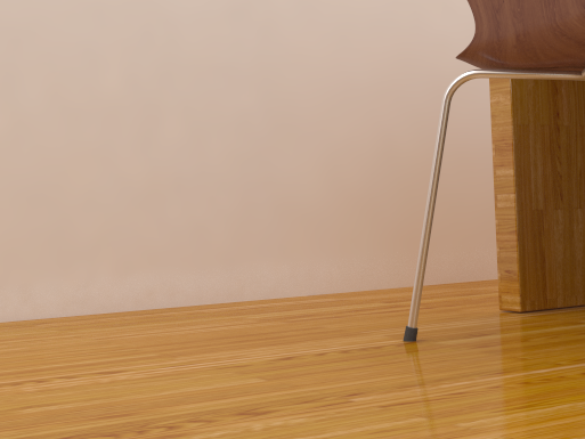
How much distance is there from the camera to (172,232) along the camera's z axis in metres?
2.00

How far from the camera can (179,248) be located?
2.01m

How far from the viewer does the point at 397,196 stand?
2319mm

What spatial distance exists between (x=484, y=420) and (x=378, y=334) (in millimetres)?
602

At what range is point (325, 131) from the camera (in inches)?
87.1

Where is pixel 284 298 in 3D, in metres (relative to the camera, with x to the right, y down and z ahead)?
(-0.02, 0.16, 2.14)

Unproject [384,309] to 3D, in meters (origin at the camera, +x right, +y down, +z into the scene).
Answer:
(0.16, 0.16, 1.84)

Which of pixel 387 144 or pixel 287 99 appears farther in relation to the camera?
pixel 387 144

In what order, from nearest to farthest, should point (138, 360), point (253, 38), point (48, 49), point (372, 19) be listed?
point (138, 360)
point (48, 49)
point (253, 38)
point (372, 19)

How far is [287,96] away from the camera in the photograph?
7.08 ft

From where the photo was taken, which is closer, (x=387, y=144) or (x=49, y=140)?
(x=49, y=140)

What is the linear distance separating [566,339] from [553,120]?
0.51 metres

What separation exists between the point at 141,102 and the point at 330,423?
1.20 metres

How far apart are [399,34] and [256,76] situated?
0.41 metres

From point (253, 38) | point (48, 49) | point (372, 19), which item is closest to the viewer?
point (48, 49)

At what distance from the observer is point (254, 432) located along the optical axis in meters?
0.85

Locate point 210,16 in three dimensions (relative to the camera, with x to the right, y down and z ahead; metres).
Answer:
(-0.17, -0.42, 2.06)

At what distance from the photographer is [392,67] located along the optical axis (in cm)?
232

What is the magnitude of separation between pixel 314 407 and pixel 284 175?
1225 mm

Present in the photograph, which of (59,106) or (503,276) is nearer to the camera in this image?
(503,276)

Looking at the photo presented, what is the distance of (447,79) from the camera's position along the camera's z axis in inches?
94.8

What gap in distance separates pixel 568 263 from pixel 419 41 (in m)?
0.78

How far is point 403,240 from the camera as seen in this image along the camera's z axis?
2.33 meters
